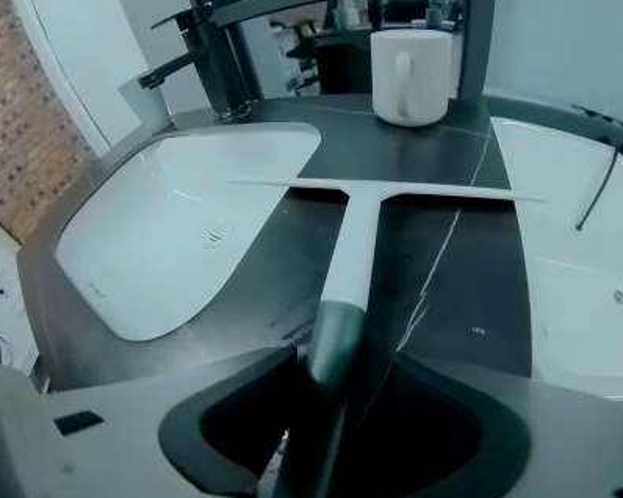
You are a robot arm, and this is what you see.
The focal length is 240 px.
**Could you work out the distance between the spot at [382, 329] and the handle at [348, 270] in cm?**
approx. 3.4 centimetres

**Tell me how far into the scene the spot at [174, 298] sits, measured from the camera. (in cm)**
approx. 16.7 centimetres

